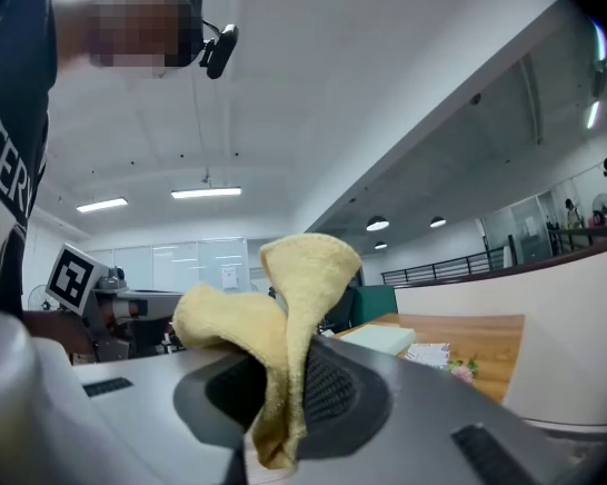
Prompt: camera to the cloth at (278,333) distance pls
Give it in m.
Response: ~0.089 m

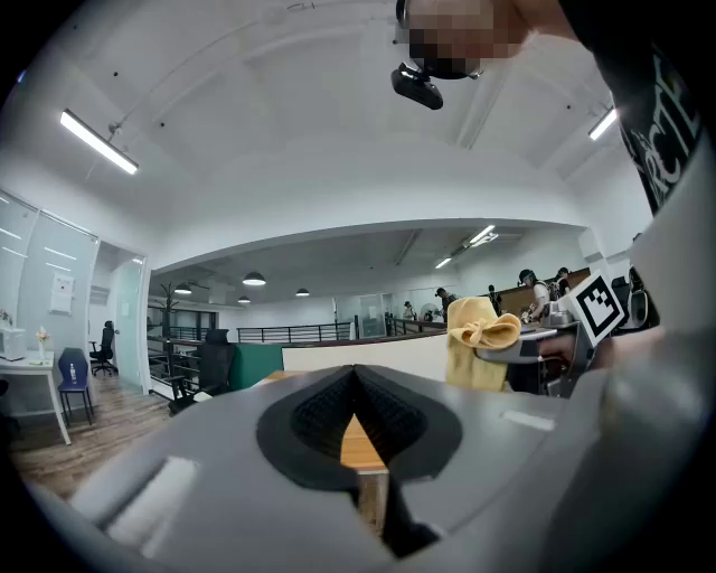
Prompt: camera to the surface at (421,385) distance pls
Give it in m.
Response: ~0.075 m

